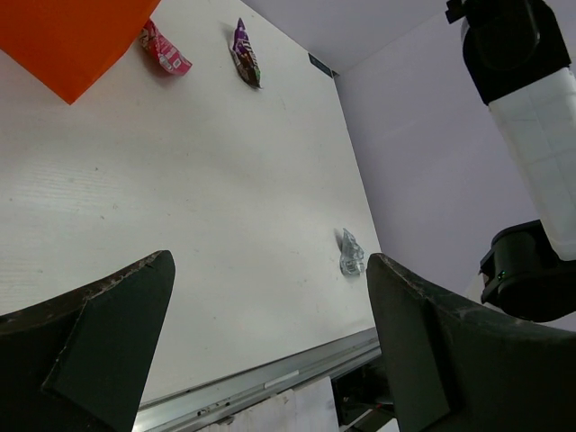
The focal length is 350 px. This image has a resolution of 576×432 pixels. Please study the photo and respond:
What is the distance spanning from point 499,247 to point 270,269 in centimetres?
30.4

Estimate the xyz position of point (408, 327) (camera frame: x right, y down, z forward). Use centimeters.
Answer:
(3.6, 3.1, 10.0)

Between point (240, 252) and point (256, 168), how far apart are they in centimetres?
15.9

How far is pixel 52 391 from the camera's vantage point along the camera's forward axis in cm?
7.3

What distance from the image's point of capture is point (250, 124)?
623 millimetres

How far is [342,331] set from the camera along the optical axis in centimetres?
63.4

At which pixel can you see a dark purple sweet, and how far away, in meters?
[244, 51], 0.646 meters

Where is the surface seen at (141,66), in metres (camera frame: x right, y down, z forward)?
(-0.189, -0.208, 0.474)

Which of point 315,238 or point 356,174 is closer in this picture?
point 315,238

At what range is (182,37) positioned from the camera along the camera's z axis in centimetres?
55.7

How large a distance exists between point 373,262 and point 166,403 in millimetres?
320

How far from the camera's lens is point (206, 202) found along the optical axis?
486 millimetres

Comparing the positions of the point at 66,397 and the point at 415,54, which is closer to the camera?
the point at 66,397

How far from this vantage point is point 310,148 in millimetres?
760

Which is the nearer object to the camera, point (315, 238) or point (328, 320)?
point (328, 320)

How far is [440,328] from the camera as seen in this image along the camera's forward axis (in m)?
0.080

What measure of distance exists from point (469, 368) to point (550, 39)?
276 millimetres

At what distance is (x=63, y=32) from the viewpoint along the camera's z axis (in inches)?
13.06
